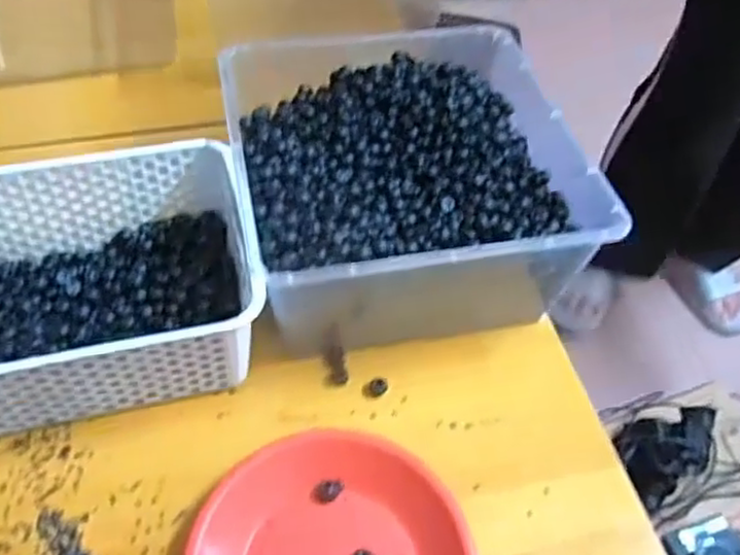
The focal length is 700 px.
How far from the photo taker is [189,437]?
57.1 cm

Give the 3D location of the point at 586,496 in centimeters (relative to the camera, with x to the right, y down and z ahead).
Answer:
(16.7, 16.8, 56.5)

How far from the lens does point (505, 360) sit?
0.633 metres

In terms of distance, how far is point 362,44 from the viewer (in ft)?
2.324

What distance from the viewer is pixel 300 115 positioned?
66.5 cm

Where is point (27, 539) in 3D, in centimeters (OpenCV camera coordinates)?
(-24.5, 18.6, 51.7)

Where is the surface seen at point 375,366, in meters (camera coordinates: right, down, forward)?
(0.004, 0.076, 0.620)

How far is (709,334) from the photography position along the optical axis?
4.149ft

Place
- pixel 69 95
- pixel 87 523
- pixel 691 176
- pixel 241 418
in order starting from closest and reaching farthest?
pixel 87 523 → pixel 241 418 → pixel 69 95 → pixel 691 176

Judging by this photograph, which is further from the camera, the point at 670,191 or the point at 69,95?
the point at 670,191

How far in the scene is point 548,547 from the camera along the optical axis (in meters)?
0.544

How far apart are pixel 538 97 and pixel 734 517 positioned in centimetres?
53.8

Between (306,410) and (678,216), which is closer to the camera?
(306,410)

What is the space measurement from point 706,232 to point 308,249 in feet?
3.018

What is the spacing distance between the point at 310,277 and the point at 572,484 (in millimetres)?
267

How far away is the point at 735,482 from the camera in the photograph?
33.94 inches

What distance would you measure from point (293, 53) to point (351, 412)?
1.178 ft

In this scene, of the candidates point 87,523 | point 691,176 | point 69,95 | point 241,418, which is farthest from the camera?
point 691,176

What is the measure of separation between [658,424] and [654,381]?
402 mm

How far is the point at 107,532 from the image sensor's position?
0.521 meters

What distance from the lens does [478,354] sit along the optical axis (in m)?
0.637

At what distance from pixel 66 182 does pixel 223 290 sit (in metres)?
0.167

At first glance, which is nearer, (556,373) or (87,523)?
(87,523)
